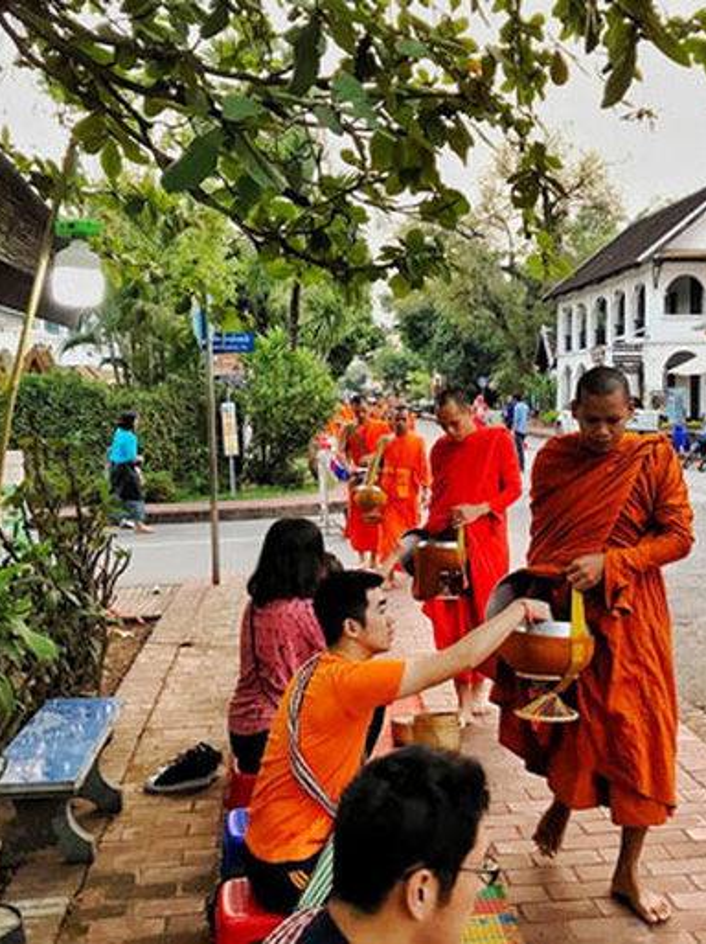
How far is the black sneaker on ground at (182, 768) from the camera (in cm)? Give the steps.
Opposite edges: (149, 793), (220, 750)
True size ≈ 37.7 cm
Size in the image = √((220 - 149)² + (793 - 750)²) = 83 px
Focal length ≈ 1030 px
Depth = focal length · true size / size in the image = 1030 · 37.7 / 83 = 467.8 cm
